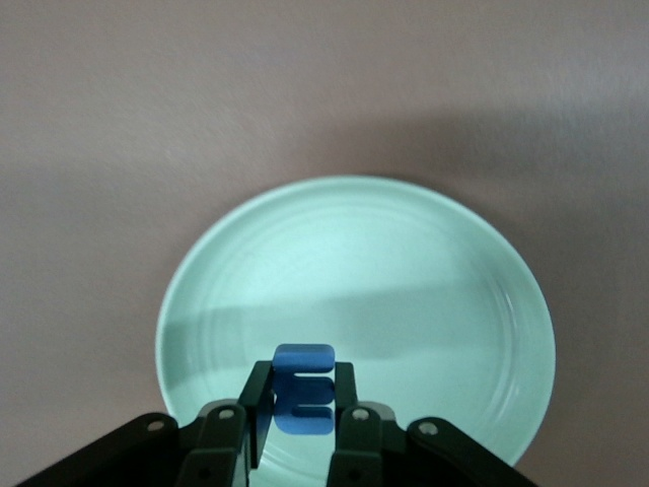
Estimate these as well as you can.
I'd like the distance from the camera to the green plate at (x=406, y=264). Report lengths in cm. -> 20.7
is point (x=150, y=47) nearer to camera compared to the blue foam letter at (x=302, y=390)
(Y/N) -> N
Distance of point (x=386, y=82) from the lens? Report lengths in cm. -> 19.1
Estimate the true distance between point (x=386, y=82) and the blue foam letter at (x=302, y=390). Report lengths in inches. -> 5.7
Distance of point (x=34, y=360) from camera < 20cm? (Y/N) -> N
